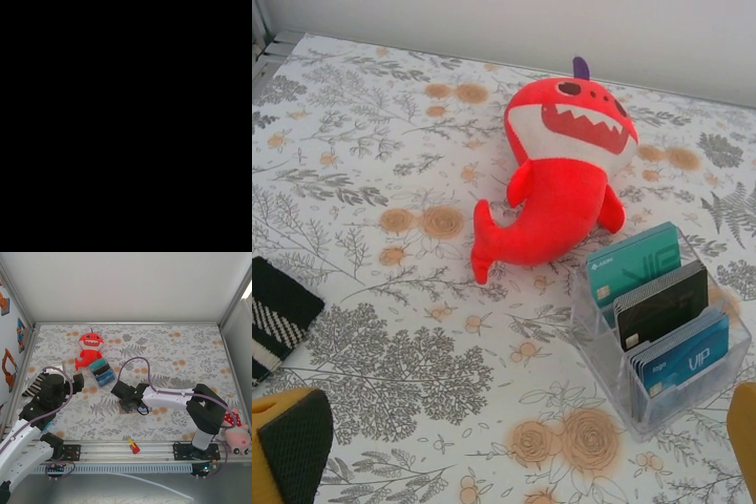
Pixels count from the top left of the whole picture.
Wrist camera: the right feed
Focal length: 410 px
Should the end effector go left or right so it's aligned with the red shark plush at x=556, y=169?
Right!
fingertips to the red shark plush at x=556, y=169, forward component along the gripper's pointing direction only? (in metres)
Looks like 0.275 metres.
